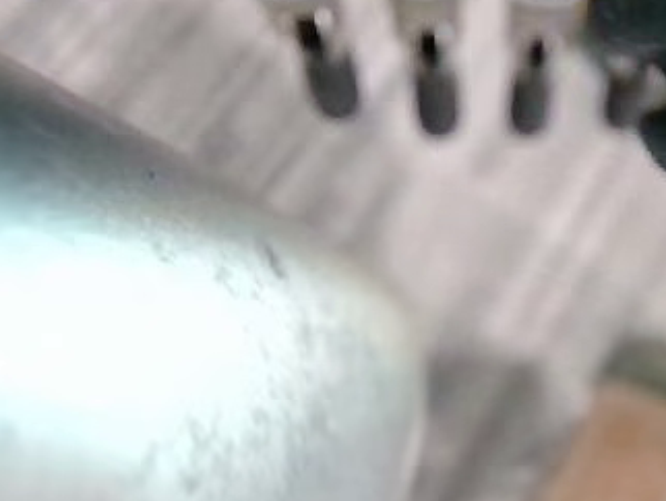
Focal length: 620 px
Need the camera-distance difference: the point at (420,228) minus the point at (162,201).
471 mm more distance.
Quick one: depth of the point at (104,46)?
548 mm from the camera.
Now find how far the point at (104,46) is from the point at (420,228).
I get 302 mm.
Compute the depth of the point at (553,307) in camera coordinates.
Approximately 626 mm.
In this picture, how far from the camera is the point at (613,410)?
Maybe 586 mm.
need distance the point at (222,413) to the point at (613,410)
That's roughly 572 mm.
